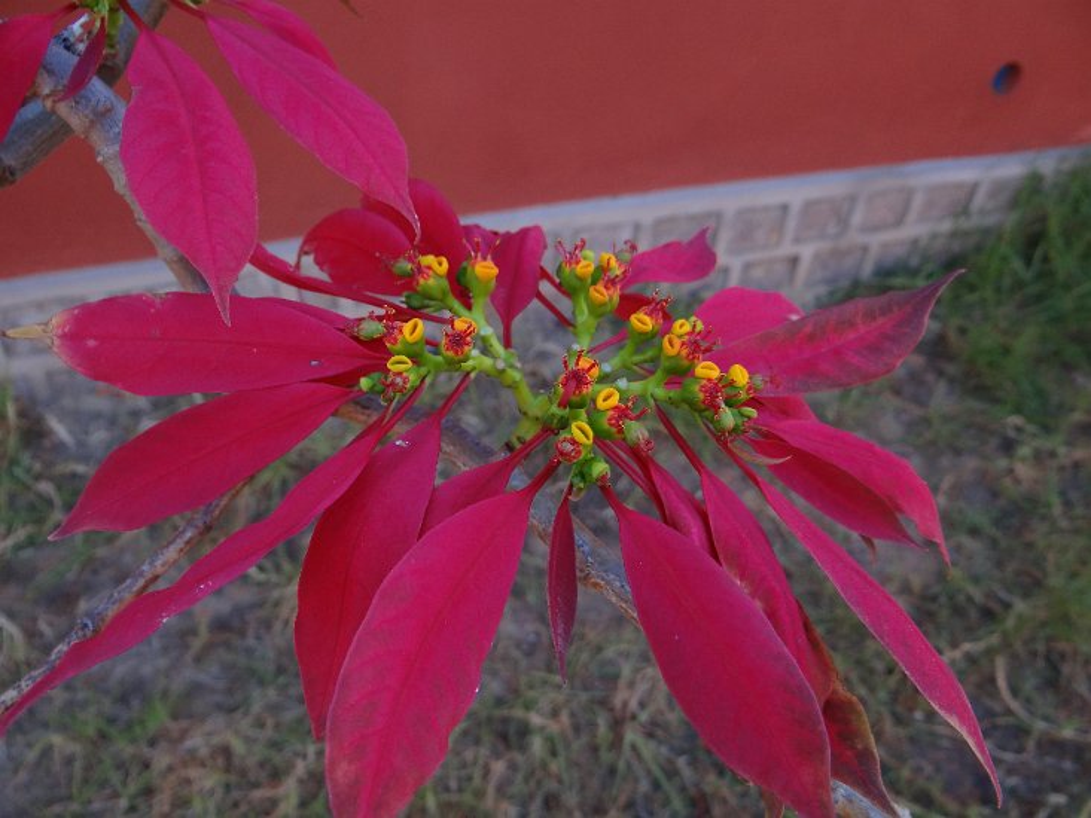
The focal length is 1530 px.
The camera depth at the red leaf seen at (886, 623) is 46.5 cm.
The distance from the camera to the bare twig seen at (106, 145) comes out to 52.5 cm.
